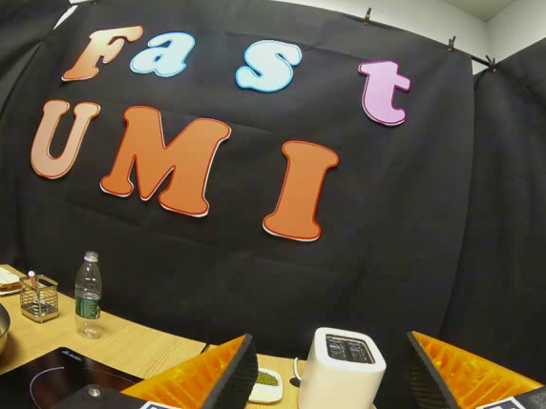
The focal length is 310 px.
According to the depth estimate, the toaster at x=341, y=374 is 47.1 cm from the camera.
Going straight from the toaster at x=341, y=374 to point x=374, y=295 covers 33.5 cm.
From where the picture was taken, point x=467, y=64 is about 81.6 cm away.
